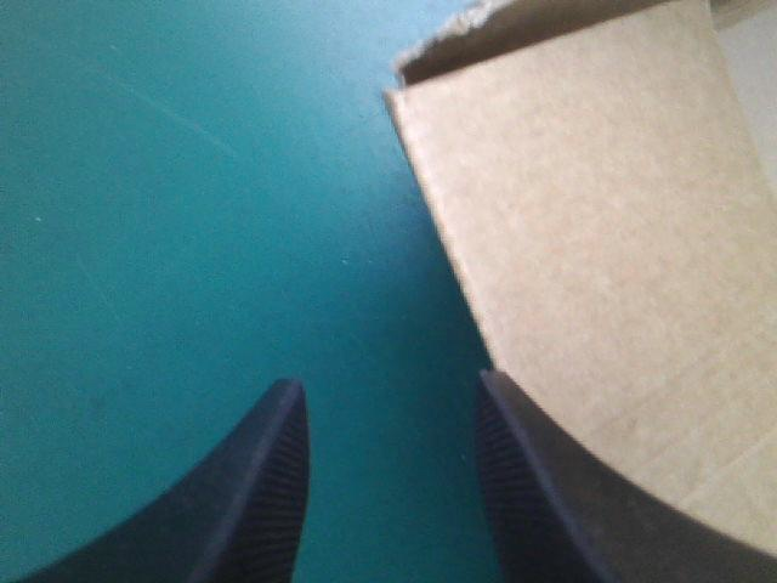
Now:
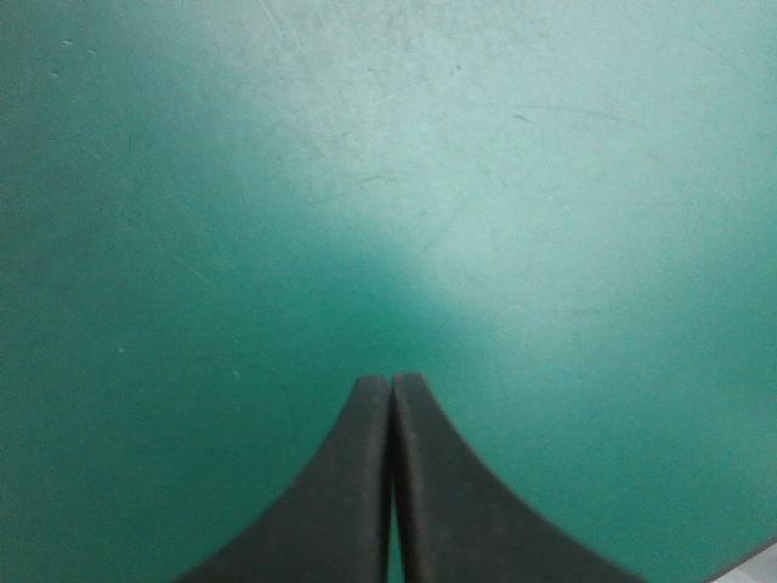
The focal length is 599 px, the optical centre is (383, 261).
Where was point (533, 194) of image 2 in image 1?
out of view
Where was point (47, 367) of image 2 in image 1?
out of view
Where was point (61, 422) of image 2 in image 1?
out of view
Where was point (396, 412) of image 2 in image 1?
on the gripper
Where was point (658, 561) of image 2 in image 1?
out of view
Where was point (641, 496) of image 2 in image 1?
out of view
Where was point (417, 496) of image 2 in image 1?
on the gripper
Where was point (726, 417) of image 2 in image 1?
out of view
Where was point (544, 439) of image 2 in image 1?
out of view
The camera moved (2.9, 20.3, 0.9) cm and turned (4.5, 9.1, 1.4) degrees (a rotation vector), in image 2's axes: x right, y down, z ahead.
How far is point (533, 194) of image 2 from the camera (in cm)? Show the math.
In image 1: out of view, so can't triangulate
Depth ≈ 23.5 cm
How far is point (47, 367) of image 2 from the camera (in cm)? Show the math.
In image 1: out of view, so can't triangulate
Depth ≈ 23.2 cm
